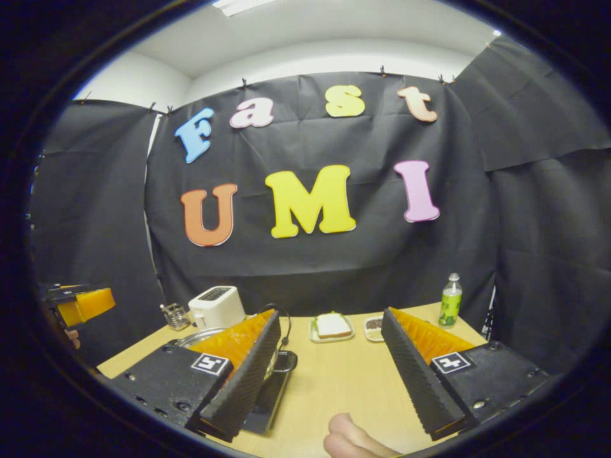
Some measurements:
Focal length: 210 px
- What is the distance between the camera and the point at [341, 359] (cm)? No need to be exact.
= 46
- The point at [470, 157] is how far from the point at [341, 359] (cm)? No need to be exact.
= 114
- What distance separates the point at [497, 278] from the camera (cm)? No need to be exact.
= 66
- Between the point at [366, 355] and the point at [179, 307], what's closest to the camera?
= point at [366, 355]
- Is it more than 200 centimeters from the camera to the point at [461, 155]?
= no
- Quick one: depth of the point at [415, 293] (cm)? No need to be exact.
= 81
